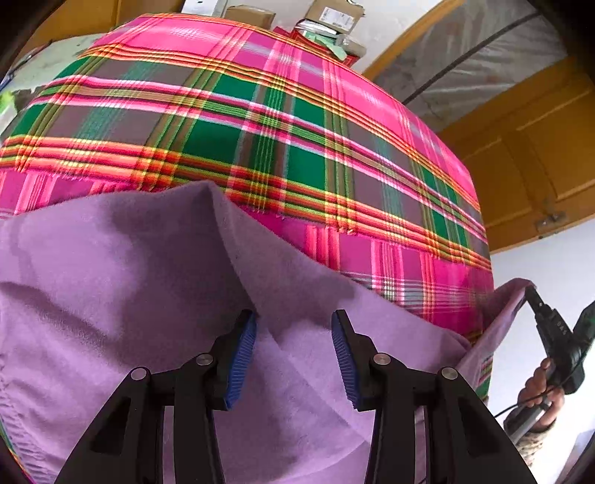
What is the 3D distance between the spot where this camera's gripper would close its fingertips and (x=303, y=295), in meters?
0.01

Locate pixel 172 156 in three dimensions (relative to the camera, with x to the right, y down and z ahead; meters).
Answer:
(-0.084, -0.067, 0.128)

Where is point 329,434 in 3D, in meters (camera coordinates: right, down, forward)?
(0.022, 0.119, 0.118)

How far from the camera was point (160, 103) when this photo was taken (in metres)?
0.13

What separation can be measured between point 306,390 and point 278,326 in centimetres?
4.6

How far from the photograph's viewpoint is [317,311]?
0.443 feet

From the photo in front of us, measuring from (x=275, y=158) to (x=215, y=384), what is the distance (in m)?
0.16

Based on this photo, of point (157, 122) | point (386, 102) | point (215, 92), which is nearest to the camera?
point (157, 122)

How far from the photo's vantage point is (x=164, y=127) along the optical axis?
0.423 ft

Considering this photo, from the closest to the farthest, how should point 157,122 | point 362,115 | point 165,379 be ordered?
point 165,379
point 157,122
point 362,115

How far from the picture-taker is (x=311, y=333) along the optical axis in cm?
13.1

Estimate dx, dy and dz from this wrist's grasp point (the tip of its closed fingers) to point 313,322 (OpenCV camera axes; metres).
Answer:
(0.010, 0.005, 0.002)

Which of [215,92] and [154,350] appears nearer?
[154,350]

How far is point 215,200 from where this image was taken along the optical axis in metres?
0.11

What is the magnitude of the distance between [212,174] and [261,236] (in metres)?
0.06

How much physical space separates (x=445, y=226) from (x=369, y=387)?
0.946ft

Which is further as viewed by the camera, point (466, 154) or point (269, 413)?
point (466, 154)

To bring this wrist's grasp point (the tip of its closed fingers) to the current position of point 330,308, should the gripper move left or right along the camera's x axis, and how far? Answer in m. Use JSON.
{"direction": "right", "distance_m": 0.021}

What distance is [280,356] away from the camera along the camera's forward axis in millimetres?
125

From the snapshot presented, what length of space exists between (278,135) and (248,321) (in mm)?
148

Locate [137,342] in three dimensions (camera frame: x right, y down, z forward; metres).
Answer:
(-0.085, 0.046, 0.094)

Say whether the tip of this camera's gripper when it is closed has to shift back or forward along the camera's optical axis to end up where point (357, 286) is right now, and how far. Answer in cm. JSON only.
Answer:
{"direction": "forward", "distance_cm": 2.3}

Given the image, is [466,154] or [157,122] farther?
[466,154]

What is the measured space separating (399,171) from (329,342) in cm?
21.8

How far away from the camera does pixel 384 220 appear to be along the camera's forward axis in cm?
20.6

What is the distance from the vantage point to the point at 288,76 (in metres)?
0.20

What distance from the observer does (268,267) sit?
0.13 metres
